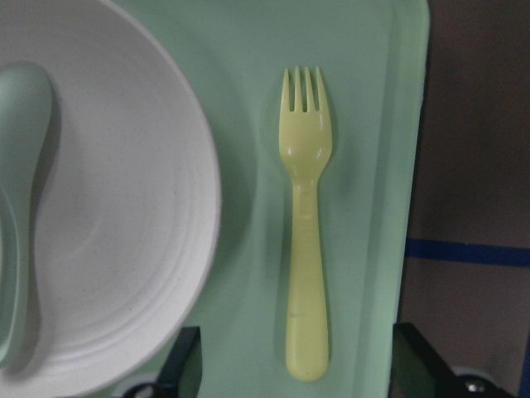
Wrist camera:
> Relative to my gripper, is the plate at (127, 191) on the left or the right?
Left.
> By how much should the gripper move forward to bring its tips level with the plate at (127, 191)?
Roughly 3.7 centimeters.
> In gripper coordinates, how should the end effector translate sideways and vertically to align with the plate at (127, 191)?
8.2 centimeters to the left and 5.9 centimeters up.
